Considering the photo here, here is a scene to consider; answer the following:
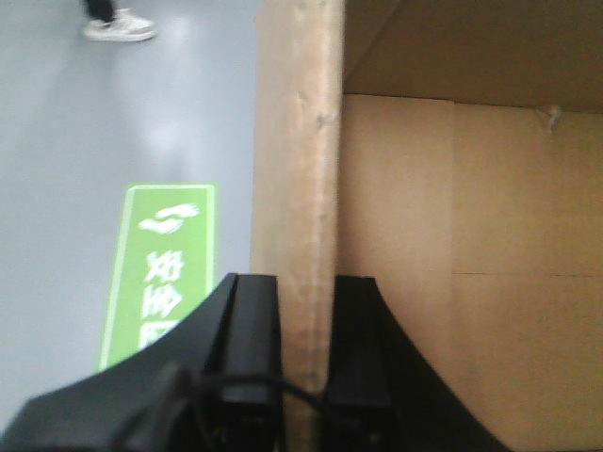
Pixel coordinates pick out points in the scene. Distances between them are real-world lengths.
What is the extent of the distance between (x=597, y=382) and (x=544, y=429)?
5.4 centimetres

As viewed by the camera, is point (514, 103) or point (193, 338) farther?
point (514, 103)

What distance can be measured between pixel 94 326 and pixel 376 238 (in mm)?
1228

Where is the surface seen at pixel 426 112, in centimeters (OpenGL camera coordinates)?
(10.0, 6.7, -34.3)

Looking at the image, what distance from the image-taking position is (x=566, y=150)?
0.367 metres

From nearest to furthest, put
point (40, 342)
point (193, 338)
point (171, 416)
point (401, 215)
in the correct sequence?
1. point (171, 416)
2. point (193, 338)
3. point (401, 215)
4. point (40, 342)

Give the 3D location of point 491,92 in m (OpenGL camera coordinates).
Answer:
(0.140, 0.078, -0.326)

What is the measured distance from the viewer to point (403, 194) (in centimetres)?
33.8

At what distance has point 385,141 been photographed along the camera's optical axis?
340 millimetres

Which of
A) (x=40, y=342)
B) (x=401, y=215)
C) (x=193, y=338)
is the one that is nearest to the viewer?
(x=193, y=338)

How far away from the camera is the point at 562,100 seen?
13.16 inches

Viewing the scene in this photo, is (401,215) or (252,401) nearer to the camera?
(252,401)

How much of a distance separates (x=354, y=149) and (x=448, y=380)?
17.8 centimetres

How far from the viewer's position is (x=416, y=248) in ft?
1.105

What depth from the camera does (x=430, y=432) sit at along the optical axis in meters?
0.065

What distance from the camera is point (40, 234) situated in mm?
1467

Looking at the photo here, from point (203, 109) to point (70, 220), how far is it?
23.79 inches

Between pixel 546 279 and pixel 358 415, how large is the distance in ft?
1.101

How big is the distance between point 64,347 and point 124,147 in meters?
0.682

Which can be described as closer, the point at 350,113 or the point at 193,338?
the point at 193,338

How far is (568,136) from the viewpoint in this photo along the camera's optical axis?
367 mm

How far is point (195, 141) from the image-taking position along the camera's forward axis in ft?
5.458

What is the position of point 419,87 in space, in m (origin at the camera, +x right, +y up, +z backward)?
(0.088, 0.080, -0.318)
